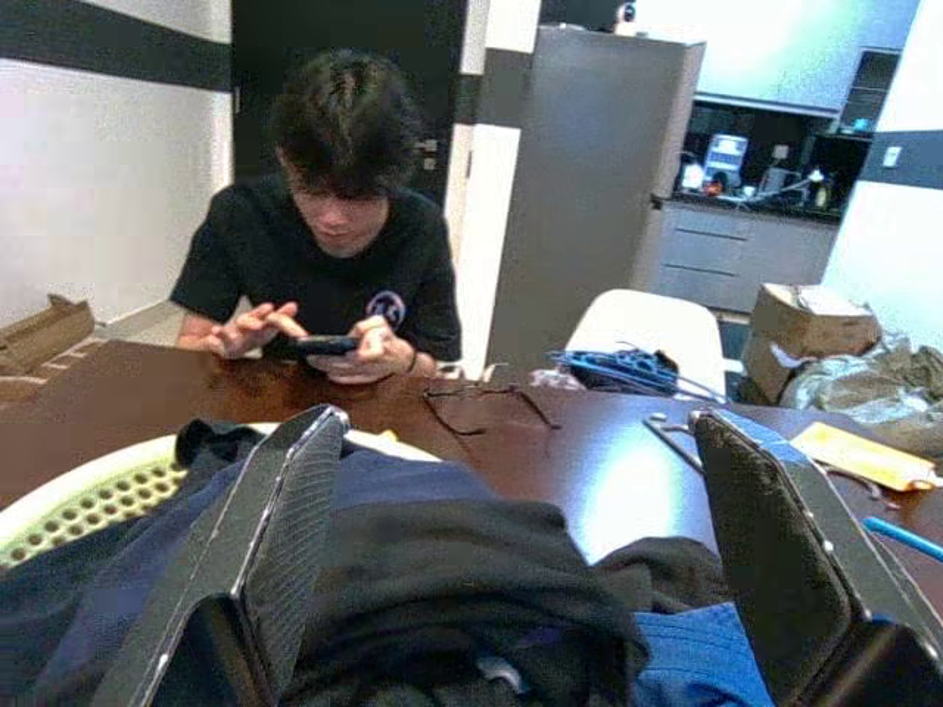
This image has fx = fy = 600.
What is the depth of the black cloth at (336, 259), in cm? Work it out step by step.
Actual span ≈ 39.6 cm
Opposite edges: (195, 235), (455, 280)
Apparent span = √((455 − 195)² + (280 − 235)²) = 264 px
Distance = focal length × actual span ÷ apparent span = 600 × 39.6 ÷ 264 = 90.0 cm
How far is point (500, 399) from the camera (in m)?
0.75
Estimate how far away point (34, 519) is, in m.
0.34
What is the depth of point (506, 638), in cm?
21.7
